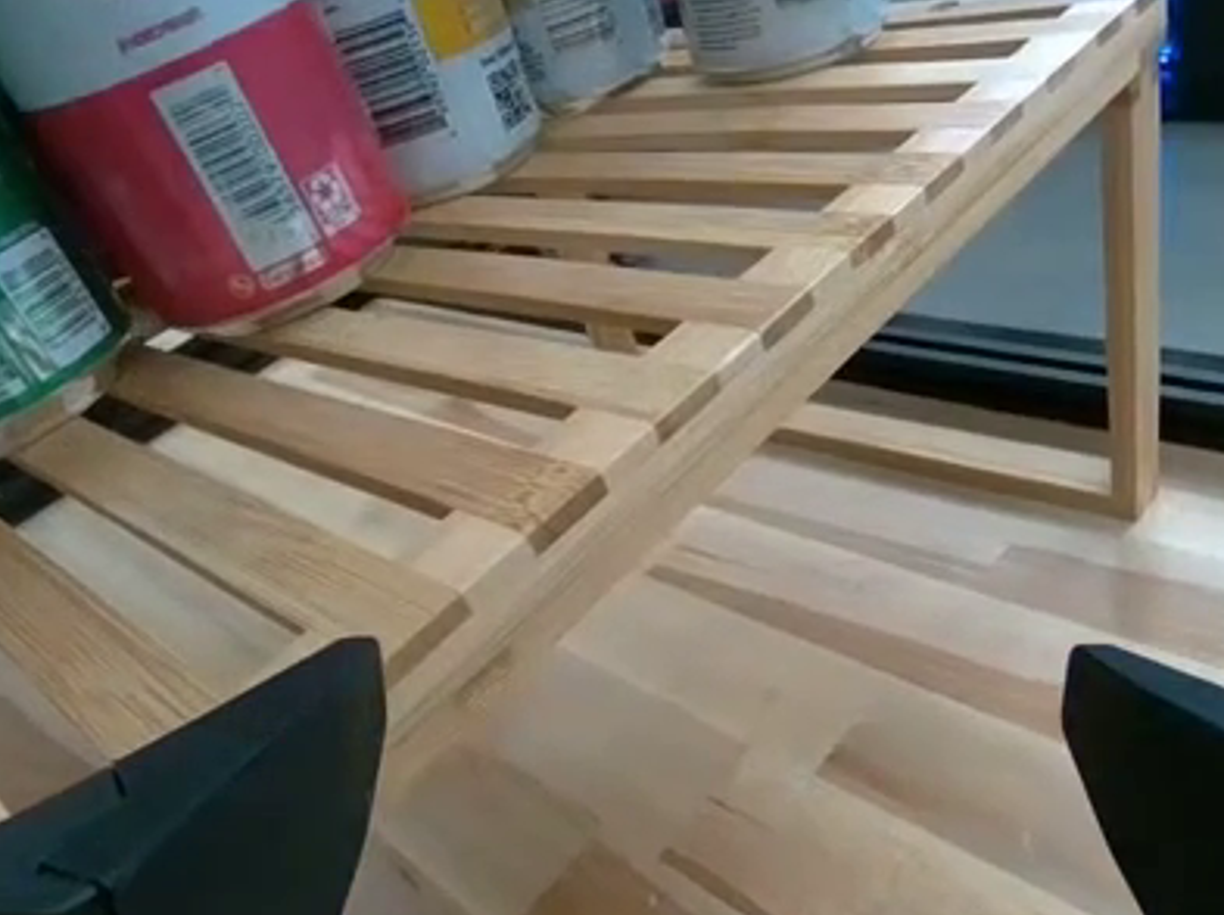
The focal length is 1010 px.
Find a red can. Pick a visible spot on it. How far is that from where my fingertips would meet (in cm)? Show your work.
Where the fingertips would meet: at (752, 679), depth ≈ 10.9 cm
Red can: at (160, 54), depth ≈ 19.0 cm
Forward = object depth - fingertip depth = 19.0 - 10.9 = 8.1 cm
Right of the fingertips ≈ -10.4 cm
Down from the fingertips ≈ -10.5 cm
Straight-line distance = √(forward² + right² + down²) = √(8.1² + (-10.4)² + (-10.5)²) = 16.9 cm
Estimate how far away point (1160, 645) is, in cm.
29.9
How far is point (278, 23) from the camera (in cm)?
20.4
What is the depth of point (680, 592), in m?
0.381
